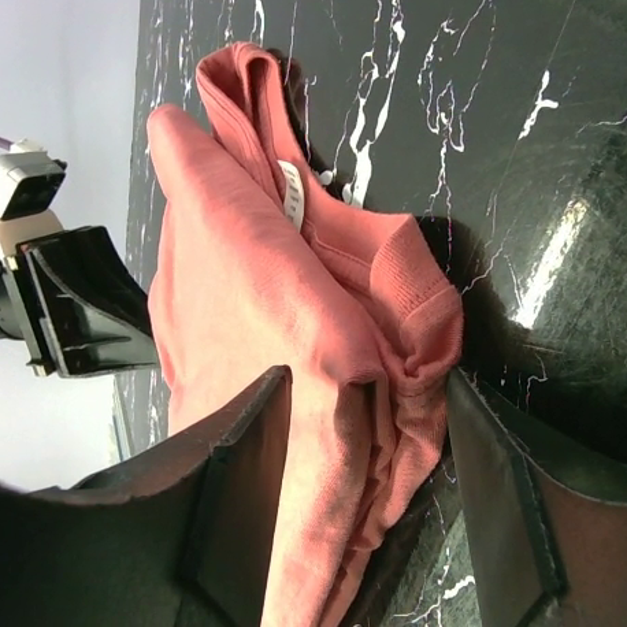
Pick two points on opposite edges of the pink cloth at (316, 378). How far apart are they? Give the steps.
True span ≈ 23.1 cm
Edges: (263, 51), (353, 598)
Span in the image = √((353 - 263)² + (598 - 51)²) = 554 px
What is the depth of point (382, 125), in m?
0.183
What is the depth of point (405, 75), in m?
0.170
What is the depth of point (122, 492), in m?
0.062
